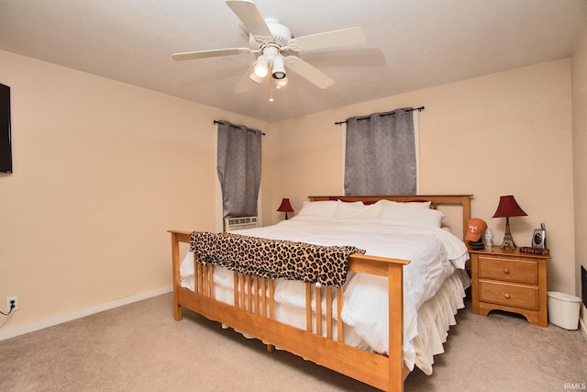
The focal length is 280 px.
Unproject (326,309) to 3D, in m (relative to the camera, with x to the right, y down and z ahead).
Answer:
(0.18, 0.62, 1.52)

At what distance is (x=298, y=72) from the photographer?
211 cm

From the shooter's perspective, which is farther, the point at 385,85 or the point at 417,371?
the point at 385,85

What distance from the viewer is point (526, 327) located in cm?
223

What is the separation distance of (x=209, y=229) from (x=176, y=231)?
1.37 meters

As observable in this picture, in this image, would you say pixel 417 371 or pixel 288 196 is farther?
pixel 288 196

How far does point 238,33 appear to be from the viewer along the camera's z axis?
6.69 ft

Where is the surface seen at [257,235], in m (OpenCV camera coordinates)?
(-0.31, 0.34, 2.40)

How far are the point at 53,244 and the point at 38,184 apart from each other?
55cm

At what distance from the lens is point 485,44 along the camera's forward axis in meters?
2.26

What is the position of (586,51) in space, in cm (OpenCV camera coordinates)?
(210, -103, 200)

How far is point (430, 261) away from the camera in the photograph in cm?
183

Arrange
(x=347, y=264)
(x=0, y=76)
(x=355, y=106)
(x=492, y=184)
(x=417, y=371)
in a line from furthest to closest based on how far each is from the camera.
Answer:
(x=355, y=106) > (x=492, y=184) > (x=0, y=76) > (x=417, y=371) > (x=347, y=264)

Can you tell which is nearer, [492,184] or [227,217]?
[492,184]

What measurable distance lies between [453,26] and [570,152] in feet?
5.41

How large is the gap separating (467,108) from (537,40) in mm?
822

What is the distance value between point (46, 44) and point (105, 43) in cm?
46

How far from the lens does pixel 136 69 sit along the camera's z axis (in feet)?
8.63

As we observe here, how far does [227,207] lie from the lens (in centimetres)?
391

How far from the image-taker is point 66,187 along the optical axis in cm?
257

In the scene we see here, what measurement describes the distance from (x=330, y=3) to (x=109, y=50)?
1.81 metres

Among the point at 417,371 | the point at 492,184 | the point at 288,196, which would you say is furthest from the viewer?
the point at 288,196

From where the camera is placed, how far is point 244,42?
7.16 ft
